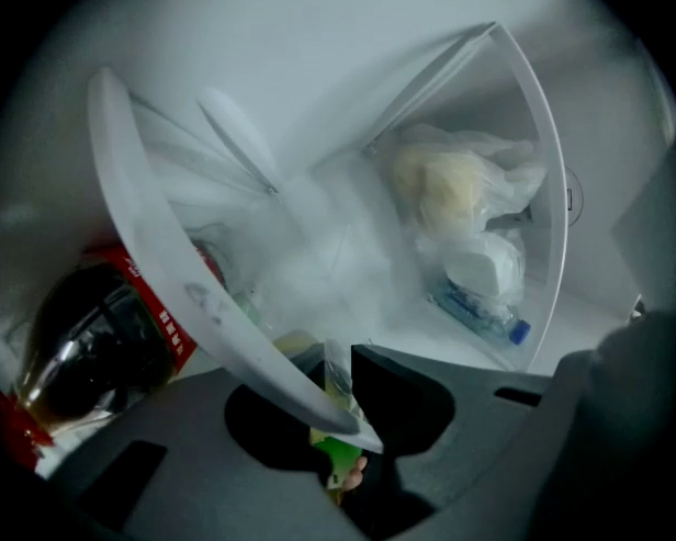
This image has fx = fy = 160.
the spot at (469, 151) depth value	148 mm
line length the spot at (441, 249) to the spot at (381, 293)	164 mm
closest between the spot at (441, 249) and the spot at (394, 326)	the spot at (441, 249)
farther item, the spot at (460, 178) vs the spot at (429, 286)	the spot at (429, 286)
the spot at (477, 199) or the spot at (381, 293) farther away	the spot at (381, 293)
